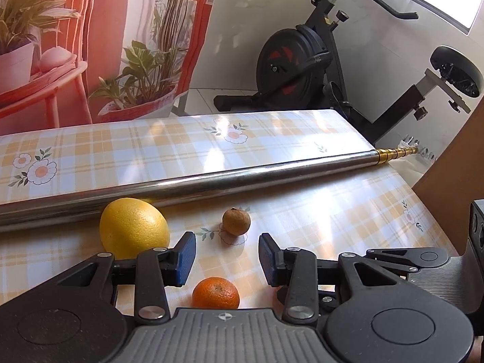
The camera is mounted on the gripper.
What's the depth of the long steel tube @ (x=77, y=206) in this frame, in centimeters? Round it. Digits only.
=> 20
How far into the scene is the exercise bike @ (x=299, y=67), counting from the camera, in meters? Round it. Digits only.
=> 1.05
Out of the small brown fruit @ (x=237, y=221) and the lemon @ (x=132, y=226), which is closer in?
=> lemon
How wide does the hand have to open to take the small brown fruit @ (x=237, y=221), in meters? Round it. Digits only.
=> 0.03
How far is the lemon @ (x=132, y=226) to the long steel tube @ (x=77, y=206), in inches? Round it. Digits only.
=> 3
